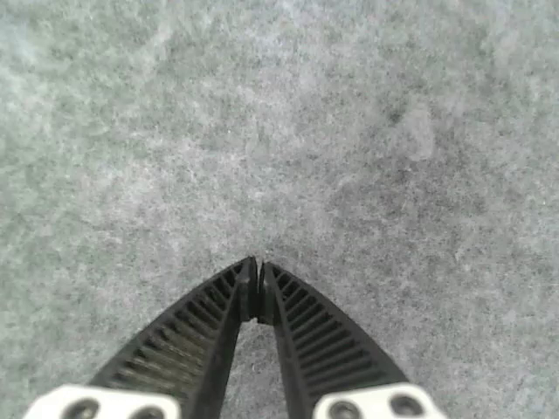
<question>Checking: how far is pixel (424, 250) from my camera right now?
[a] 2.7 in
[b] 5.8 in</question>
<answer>b</answer>
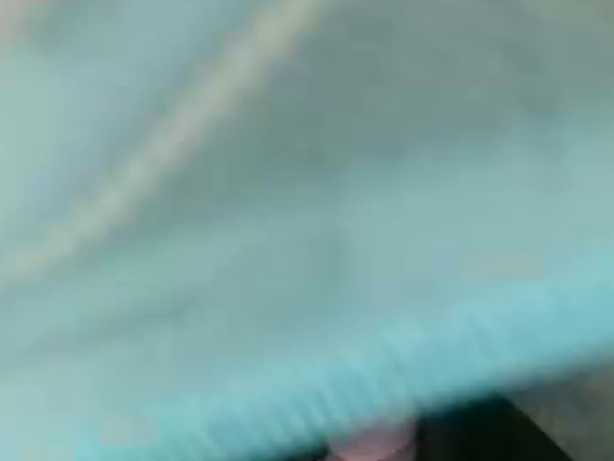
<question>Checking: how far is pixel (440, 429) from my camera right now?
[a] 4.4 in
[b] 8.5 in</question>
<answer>a</answer>
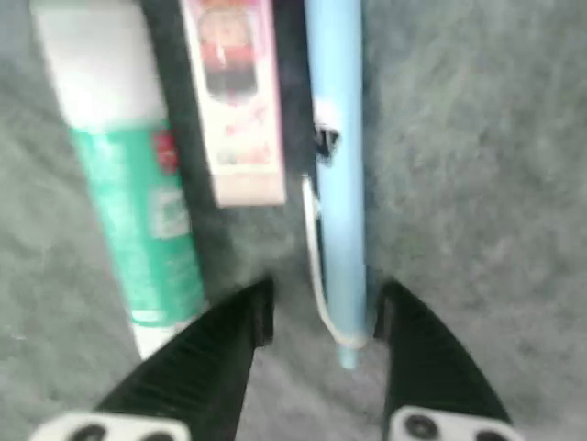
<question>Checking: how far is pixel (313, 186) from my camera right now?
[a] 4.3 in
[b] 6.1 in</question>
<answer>a</answer>
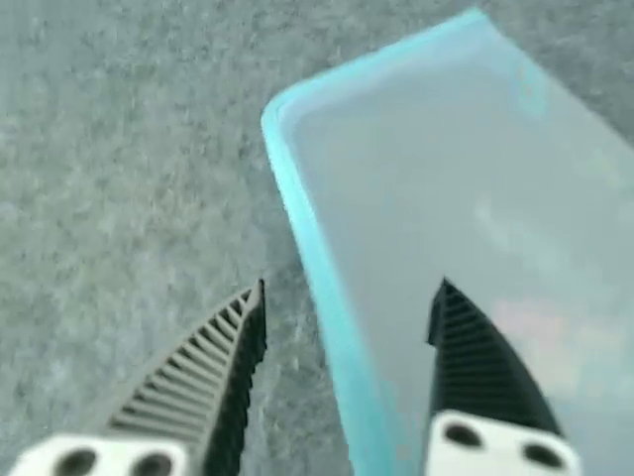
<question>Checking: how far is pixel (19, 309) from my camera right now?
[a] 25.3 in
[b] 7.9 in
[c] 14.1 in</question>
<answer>b</answer>
